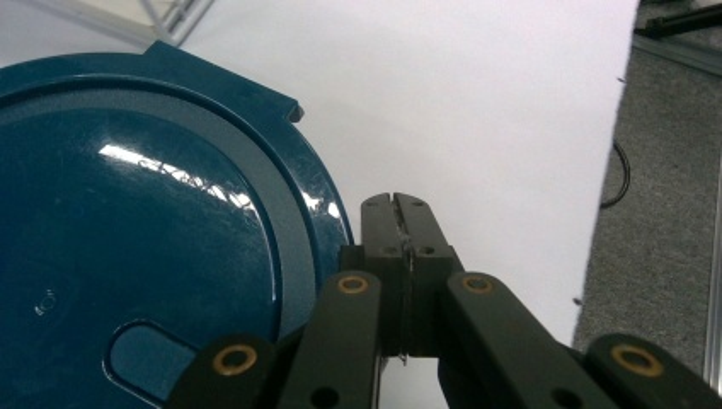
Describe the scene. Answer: A dark gripper with brass-coloured rings at its joints reaches over a white surface, its jaws closed. To the left is a large, shiny blue-green object that looks like a lid. Grey carpet and part of a black cable are visible past the surface's right edge.
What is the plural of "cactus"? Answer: The plural can be "cacti" or "cactuses".
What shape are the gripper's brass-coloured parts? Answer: They are ring-shaped.
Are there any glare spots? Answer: Yes, bright reflections show on the shiny blue-green surface.
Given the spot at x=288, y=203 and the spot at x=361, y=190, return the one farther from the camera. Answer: The spot at x=361, y=190
